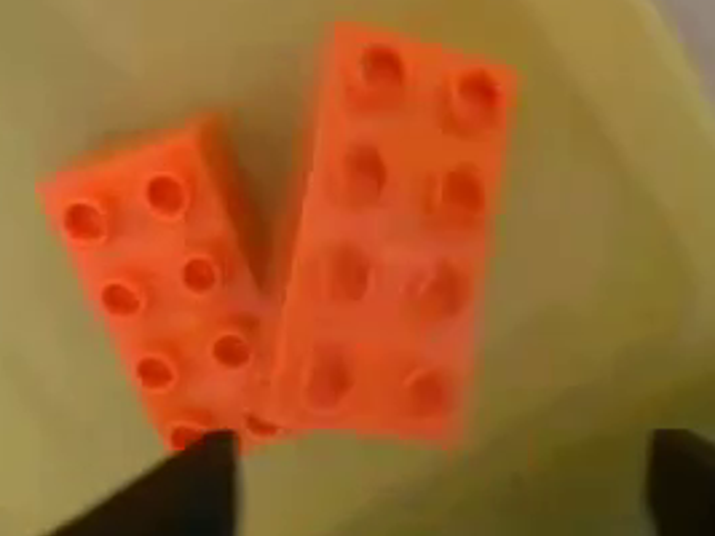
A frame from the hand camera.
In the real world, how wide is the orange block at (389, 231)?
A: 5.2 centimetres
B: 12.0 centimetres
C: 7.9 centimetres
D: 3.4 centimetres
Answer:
D
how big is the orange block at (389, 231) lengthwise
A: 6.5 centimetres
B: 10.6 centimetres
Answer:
A
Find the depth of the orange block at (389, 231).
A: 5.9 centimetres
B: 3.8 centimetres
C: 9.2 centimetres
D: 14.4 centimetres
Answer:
D
